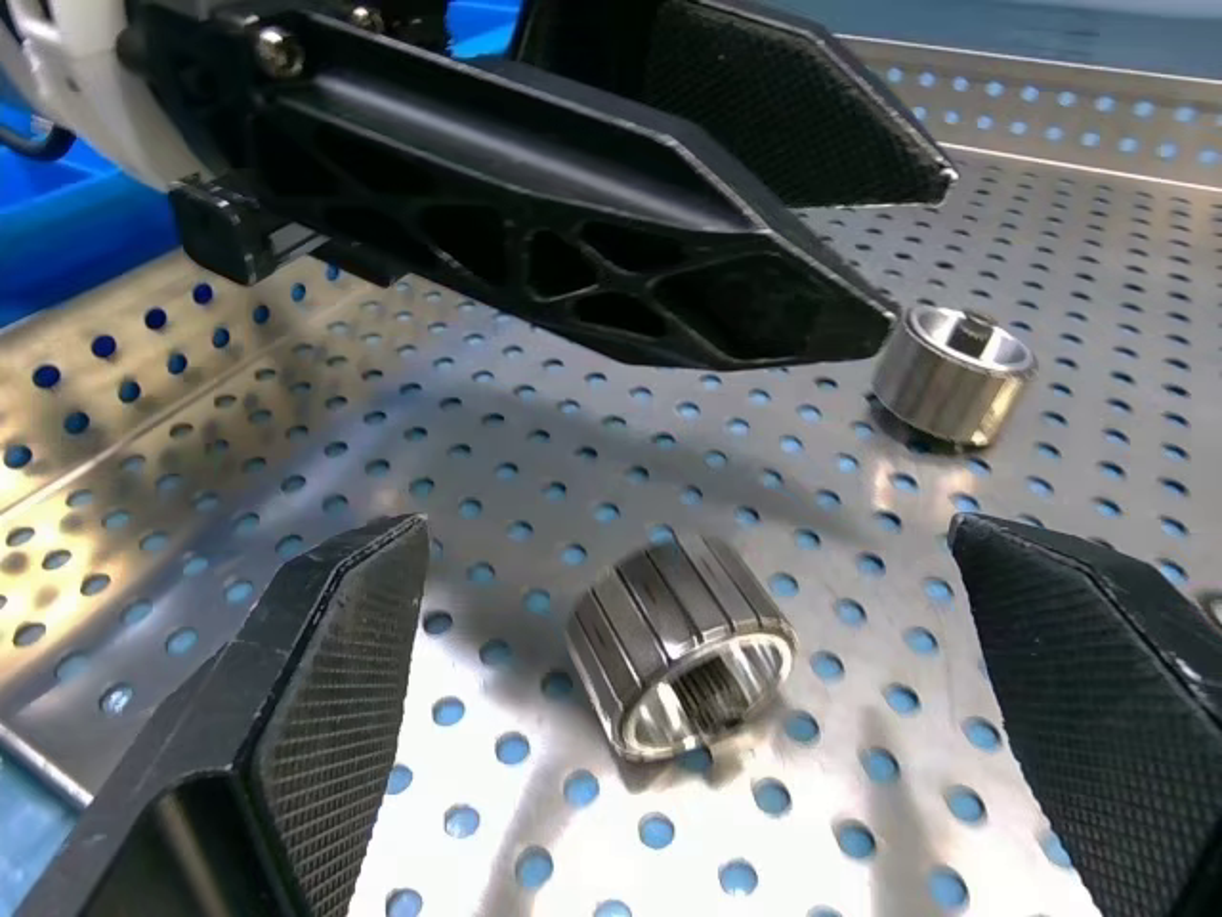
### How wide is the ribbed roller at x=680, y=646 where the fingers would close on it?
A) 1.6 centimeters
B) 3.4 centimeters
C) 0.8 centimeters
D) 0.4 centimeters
B

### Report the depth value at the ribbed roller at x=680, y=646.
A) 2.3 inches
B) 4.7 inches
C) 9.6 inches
B

